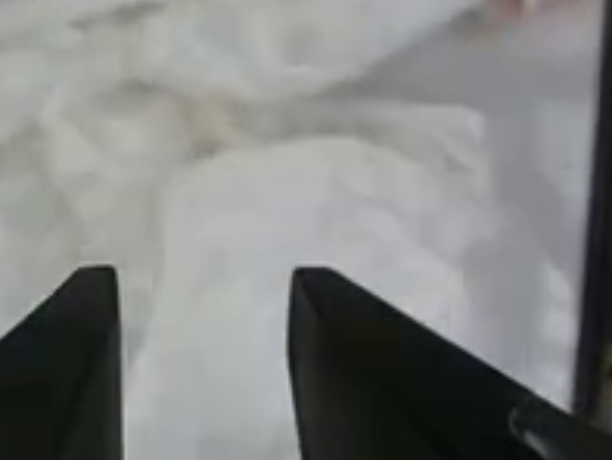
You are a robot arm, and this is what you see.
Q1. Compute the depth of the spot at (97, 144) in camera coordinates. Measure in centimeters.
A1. roughly 40.7 cm

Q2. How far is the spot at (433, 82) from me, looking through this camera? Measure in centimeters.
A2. roughly 51.2 cm

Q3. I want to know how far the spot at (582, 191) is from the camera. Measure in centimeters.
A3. roughly 54.8 cm

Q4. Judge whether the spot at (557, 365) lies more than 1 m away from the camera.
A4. no

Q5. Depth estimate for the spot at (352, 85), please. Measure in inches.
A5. roughly 19.1 in

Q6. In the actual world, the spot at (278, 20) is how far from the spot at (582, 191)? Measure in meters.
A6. roughly 0.201 m

